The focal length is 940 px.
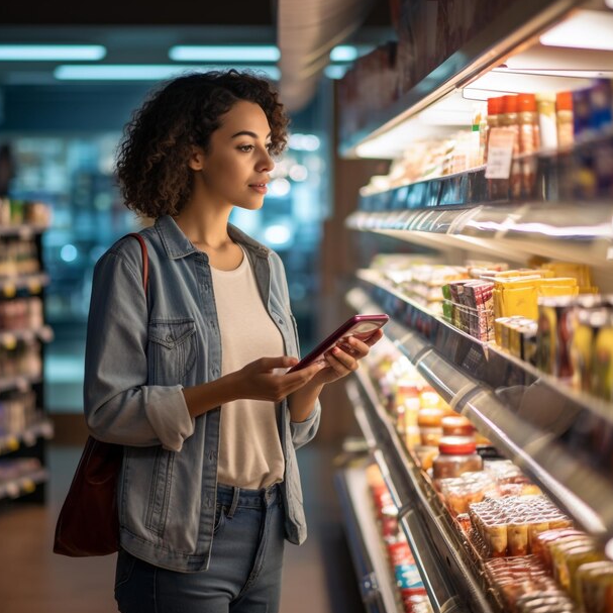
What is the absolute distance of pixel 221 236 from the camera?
2.34 meters

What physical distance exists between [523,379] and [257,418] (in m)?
0.72

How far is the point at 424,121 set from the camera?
11.4 ft

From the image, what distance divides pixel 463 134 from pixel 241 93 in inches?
37.9

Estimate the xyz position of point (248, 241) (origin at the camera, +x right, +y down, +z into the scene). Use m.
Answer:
(-0.15, -0.16, 2.38)

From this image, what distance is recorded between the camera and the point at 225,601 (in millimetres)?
2133

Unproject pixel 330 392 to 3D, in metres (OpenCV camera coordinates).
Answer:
(0.20, 0.71, 7.73)

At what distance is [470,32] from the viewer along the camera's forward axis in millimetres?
2074

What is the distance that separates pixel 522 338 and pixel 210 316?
2.36 ft

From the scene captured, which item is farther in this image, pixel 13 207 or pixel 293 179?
pixel 293 179

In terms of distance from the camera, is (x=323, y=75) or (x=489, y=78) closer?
(x=489, y=78)

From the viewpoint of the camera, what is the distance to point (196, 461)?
208cm

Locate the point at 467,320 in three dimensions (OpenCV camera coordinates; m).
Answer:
(0.41, 0.04, 2.38)

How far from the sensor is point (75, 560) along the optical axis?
510 centimetres

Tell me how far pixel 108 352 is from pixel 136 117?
72 cm

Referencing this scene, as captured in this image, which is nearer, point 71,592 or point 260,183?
point 260,183

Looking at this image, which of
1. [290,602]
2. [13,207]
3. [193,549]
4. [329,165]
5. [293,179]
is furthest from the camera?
[293,179]

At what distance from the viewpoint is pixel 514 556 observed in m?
2.24

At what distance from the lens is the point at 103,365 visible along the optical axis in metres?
2.03

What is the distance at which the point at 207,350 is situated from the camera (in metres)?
2.13

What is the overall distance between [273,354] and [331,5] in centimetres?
243

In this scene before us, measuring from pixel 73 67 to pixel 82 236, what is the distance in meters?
1.74

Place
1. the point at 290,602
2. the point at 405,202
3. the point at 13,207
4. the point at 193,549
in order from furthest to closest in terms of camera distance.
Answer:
the point at 13,207
the point at 290,602
the point at 405,202
the point at 193,549
